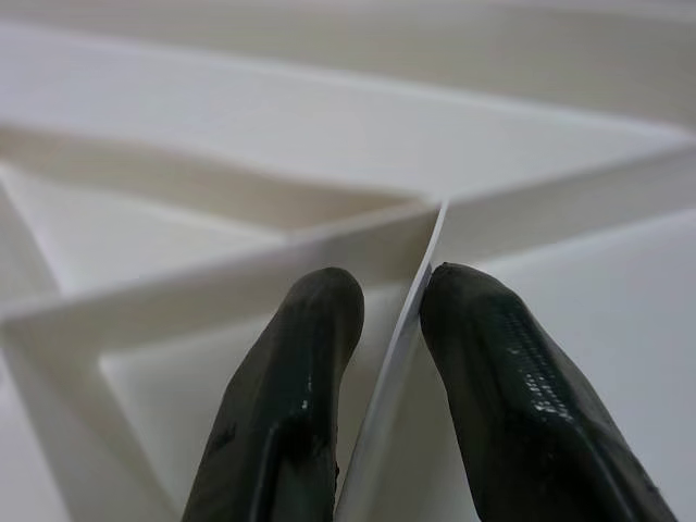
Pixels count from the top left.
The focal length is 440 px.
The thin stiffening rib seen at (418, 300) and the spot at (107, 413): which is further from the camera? The spot at (107, 413).
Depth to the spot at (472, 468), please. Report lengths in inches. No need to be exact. Depth: 3 inches.
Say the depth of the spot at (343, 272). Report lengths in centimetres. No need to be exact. Depth: 9 centimetres.
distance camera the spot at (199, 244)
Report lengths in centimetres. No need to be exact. About 13 centimetres.
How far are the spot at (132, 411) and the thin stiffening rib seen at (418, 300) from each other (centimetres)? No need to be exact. Roughly 8 centimetres in a straight line.
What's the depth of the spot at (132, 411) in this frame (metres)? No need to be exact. About 0.11 metres from the camera.
